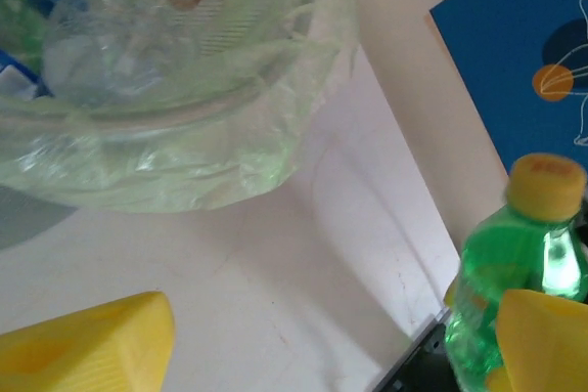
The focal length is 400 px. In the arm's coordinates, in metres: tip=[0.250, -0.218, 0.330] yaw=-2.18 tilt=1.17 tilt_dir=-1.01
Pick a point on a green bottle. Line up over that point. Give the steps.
Green bottle: pixel (516, 265)
Where the gripper would land: (40, 381)
Offset right in the picture ≈ 0.121 m
Offset up in the picture ≈ 0.038 m
Picture right, in the arm's axes = (cos(yaw), sin(yaw)) = (cos(-2.18), sin(-2.18)) = (-0.572, -0.820)
Picture up, in the arm's axes = (-sin(yaw), cos(yaw)) = (0.820, -0.572)
Move = offset right * picture right + offset up * picture up = 0.121 * (-0.572, -0.820) + 0.038 * (0.820, -0.572) = (-0.038, -0.121) m
Goal = tip + move = (0.250, -0.218) + (-0.038, -0.121) = (0.212, -0.339) m
Length of the move = sqrt((-0.038)^2 + (-0.121)^2) = 0.127 m
Already lined up (within 0.02 m)? 0.127 >= 0.02, so no
